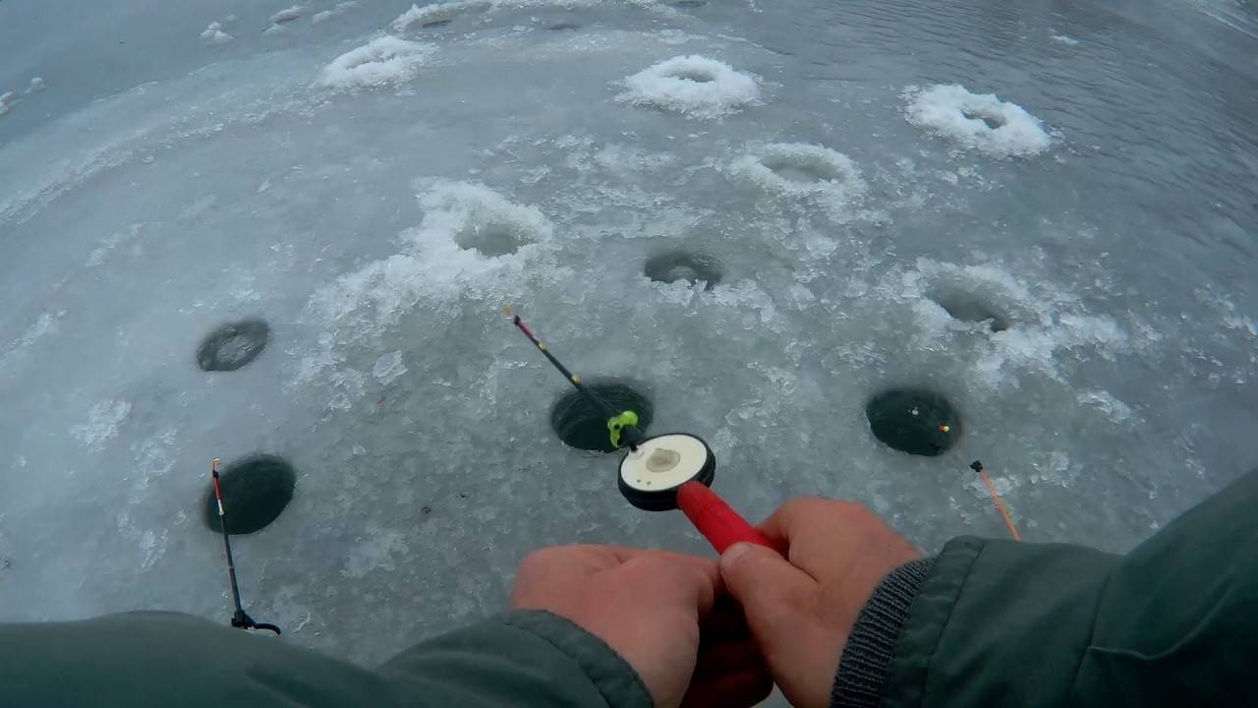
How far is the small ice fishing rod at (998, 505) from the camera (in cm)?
177.4
